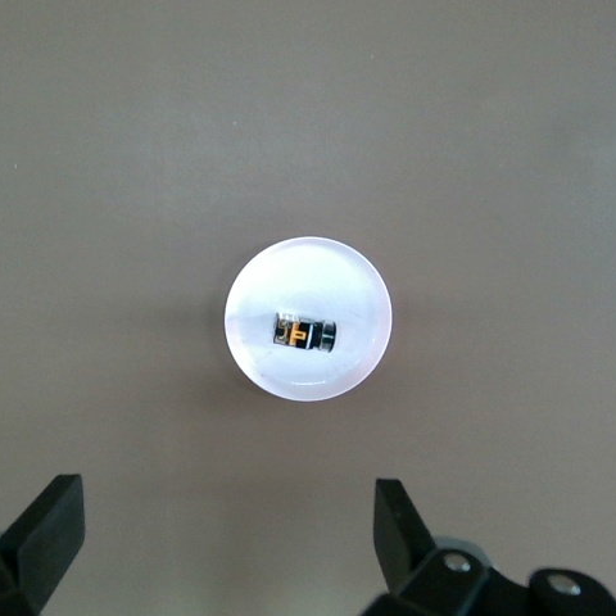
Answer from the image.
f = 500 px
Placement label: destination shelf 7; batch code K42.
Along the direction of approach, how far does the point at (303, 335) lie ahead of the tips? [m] About 0.371 meters
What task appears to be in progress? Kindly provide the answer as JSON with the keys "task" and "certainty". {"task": "possibly picking up a small cylindrical object from a round white dish, or having just placed it there", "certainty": "low, as a single image does not show which"}
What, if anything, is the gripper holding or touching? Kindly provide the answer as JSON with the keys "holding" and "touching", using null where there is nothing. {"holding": null, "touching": null}
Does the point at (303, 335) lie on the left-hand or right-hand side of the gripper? Right
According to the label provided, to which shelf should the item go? The item should go to shelf 7.
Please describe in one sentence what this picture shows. The picture shows a small cylindrical object with black and orange markings, resembling a battery or a vial, lying on a round white dish on a plain greyish-brown surface, with two dark gripper fingers at the lower edge.
